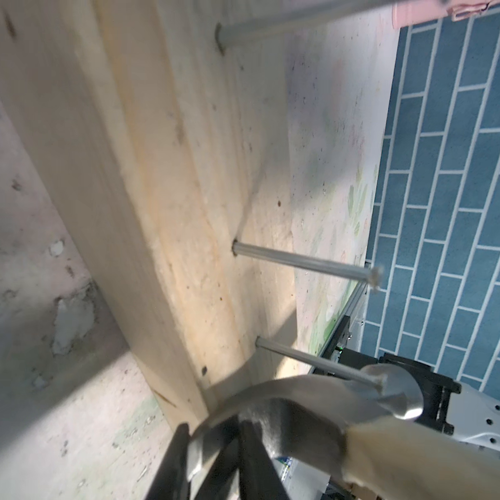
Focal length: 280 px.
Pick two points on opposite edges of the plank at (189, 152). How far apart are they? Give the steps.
True size ≈ 8.4 cm
Endpoints: (63, 219), (285, 102)
Size in pixels = √((285 − 63)² + (219 − 102)²) = 251 px
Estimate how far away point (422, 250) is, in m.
0.584
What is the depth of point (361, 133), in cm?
36.8
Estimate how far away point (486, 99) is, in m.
0.457
